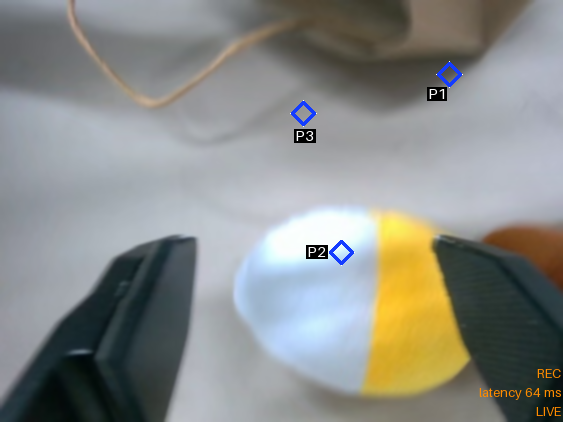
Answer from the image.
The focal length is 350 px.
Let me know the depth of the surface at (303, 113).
Looks like 20.5cm.

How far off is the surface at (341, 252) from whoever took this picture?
Close to 13.8cm.

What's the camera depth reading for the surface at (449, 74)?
21.7cm, roughly.

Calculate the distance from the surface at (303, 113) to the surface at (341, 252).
It's about 10.0cm.

